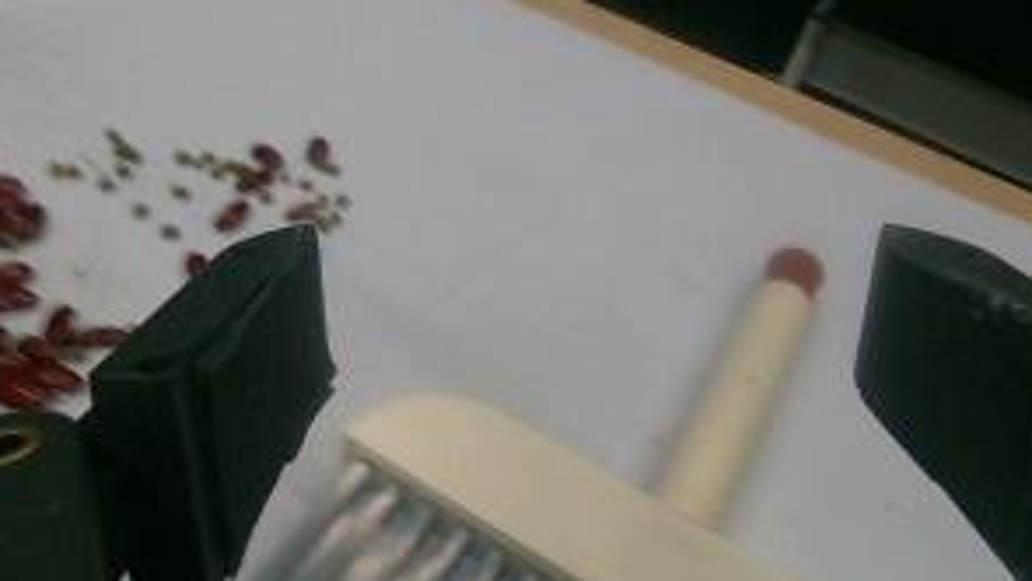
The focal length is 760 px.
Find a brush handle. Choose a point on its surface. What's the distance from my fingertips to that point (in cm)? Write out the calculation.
Where the fingertips would meet: pixel (594, 292), depth ≈ 11.2 cm
Brush handle: pixel (708, 467), depth ≈ 22.0 cm
Ahead = object depth - fingertip depth = 22.0 - 11.2 = 10.8 cm
Right of the fingertips ≈ 4.2 cm
Down from the fingertips ≈ 5.7 cm
Distance = sqrt(ahead^2 + right^2 + down^2) = sqrt(10.8^2 + 4.2^2 + 5.7^2) = 12.9 cm
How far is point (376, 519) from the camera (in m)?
0.191
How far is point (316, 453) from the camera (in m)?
0.203
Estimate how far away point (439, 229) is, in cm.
28.9
